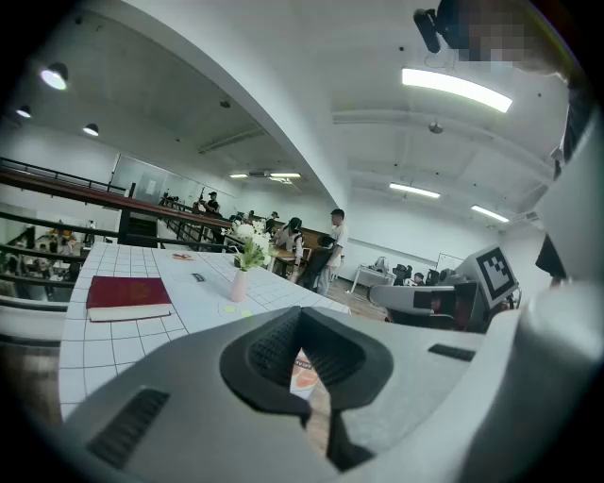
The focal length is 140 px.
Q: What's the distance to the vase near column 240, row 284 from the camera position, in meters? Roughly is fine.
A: Somewhere near 0.50 meters.
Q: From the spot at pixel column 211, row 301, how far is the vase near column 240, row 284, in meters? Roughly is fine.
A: Best guess: 0.12 meters.
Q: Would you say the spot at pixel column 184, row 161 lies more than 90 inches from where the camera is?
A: yes
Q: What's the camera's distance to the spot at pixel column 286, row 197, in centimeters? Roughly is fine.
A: That's 534 centimeters.
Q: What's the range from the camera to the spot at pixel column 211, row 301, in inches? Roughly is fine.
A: Estimated at 17 inches.
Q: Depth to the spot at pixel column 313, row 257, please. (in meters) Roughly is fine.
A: Roughly 1.63 meters from the viewpoint.
